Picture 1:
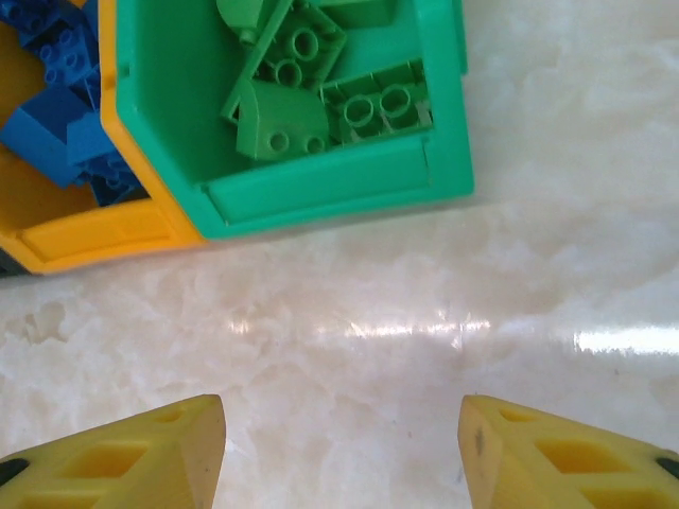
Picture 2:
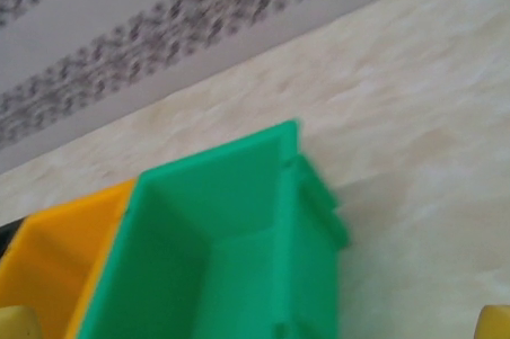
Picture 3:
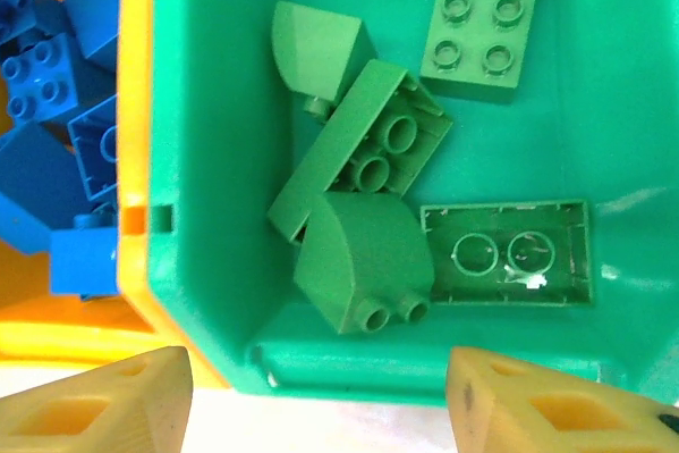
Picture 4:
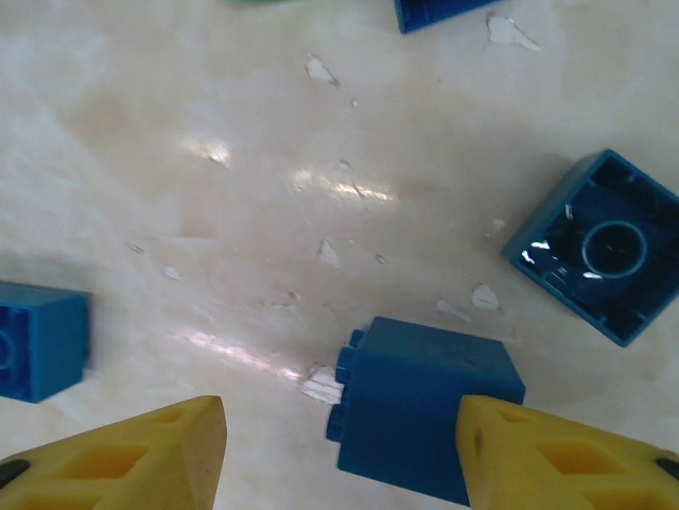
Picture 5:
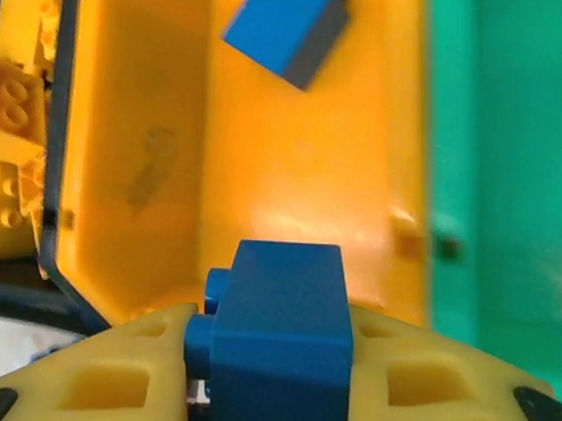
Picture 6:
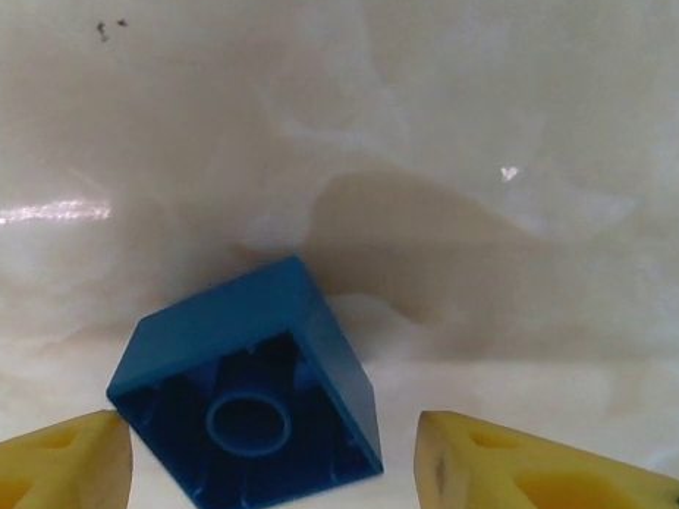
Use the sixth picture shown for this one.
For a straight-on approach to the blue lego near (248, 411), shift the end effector 0.004 m to the left and 0.006 m up.
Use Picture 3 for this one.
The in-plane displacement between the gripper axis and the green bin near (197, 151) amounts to 0.030 m to the left and 0.035 m up.
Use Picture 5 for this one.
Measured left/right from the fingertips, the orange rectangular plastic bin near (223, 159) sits 0.012 m to the left.
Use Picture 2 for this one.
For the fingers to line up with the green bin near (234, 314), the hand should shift 0.014 m to the left.
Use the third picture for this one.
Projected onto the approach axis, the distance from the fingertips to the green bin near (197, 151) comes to 0.037 m.
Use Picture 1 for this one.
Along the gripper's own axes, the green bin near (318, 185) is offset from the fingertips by 0.008 m to the left, 0.027 m up and 0.092 m forward.
